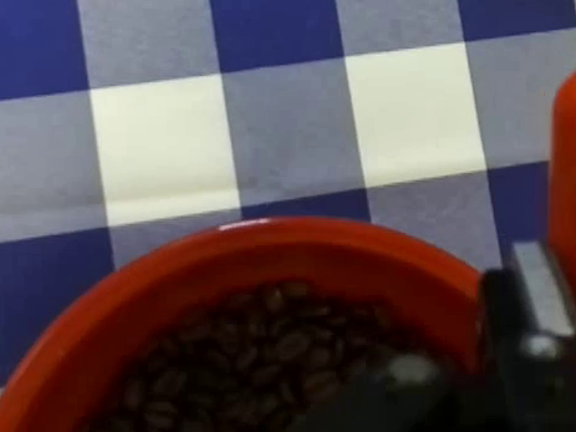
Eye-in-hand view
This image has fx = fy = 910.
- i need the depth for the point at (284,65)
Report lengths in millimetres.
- 301 millimetres
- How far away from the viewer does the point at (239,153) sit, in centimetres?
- 29.8 centimetres
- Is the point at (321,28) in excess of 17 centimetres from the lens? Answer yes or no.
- yes
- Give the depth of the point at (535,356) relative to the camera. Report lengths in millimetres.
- 122 millimetres
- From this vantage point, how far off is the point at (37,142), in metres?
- 0.299 metres
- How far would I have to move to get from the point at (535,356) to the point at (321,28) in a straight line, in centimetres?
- 19.8 centimetres
